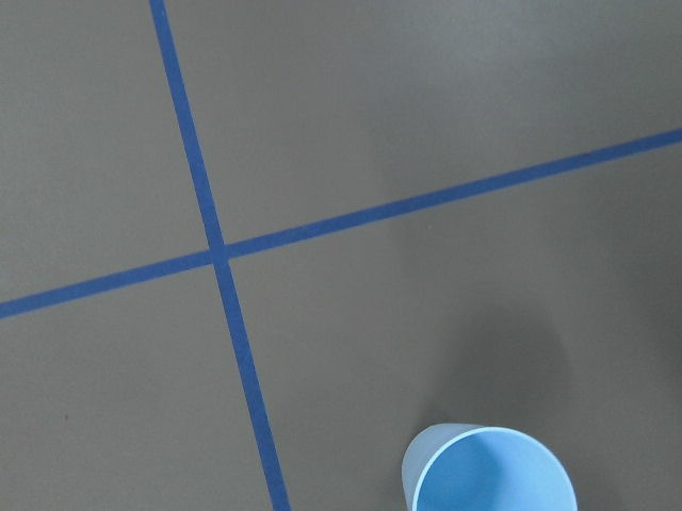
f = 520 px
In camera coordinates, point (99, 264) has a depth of 323 mm.
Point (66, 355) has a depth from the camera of 311 mm.
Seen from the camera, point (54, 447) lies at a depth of 300 mm.
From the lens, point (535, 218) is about 351 mm away.
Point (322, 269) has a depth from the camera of 333 mm.
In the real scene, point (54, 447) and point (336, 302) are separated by 183 mm, point to point.
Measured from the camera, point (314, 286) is 331 mm away.
